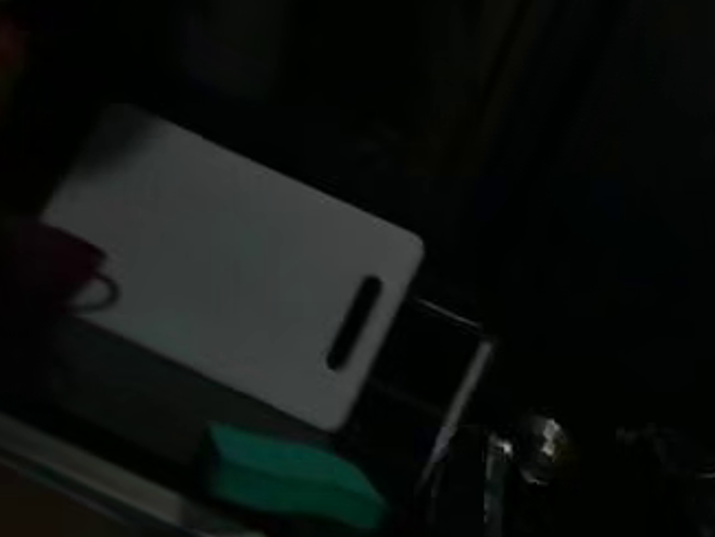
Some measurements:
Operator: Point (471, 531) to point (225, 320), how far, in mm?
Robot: 681
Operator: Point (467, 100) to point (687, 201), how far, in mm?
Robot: 221
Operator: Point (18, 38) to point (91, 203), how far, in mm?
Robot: 173
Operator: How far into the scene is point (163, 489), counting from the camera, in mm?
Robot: 530
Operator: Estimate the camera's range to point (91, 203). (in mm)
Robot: 771
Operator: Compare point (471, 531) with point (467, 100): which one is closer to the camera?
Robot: point (471, 531)
